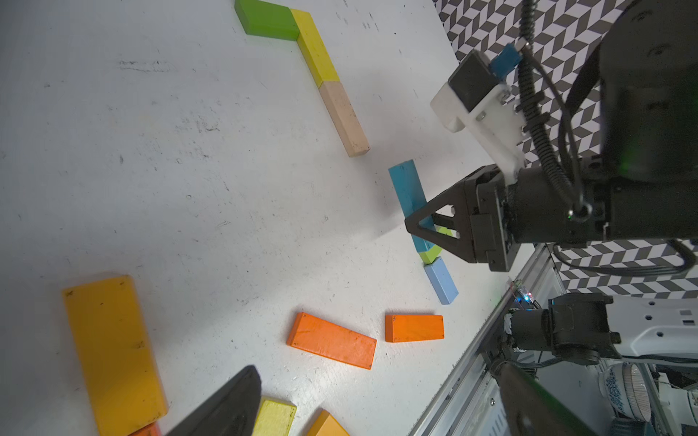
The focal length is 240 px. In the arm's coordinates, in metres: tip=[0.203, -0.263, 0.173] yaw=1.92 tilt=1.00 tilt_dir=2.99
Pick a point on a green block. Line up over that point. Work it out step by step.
Green block: pixel (266, 19)
Where the gripper would land: (264, 349)
Error right in the image: about -0.050 m
Error up in the image: about 0.319 m
Image right, in the arm's axes = (cos(yaw), sin(yaw)) = (cos(1.92), sin(1.92)) = (-0.342, 0.940)
Image up, in the arm's axes = (-sin(yaw), cos(yaw)) = (-0.940, -0.342)
Move = error right * image right + error up * image up = -0.050 * (-0.342, 0.940) + 0.319 * (-0.940, -0.342) = (-0.283, -0.156) m
Goal = tip + move = (0.203, -0.263) + (-0.283, -0.156) = (-0.080, -0.419) m
Distance to move = sqrt((-0.283)^2 + (-0.156)^2) = 0.323 m
Lined up before the move (within 0.02 m)? 0.323 >= 0.02, so no
